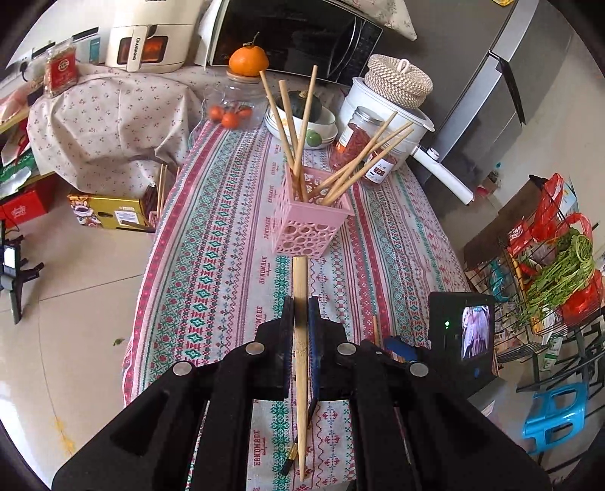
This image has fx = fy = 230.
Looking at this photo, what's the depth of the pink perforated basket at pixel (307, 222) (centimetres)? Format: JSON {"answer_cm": 27.5}
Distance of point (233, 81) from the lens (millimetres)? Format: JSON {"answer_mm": 389}
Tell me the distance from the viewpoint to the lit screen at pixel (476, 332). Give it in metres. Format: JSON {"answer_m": 0.146}
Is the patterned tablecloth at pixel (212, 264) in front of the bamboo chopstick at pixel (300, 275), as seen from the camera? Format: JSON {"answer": false}
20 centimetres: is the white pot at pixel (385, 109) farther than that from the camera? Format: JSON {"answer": true}
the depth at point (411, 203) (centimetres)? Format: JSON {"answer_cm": 54.7}
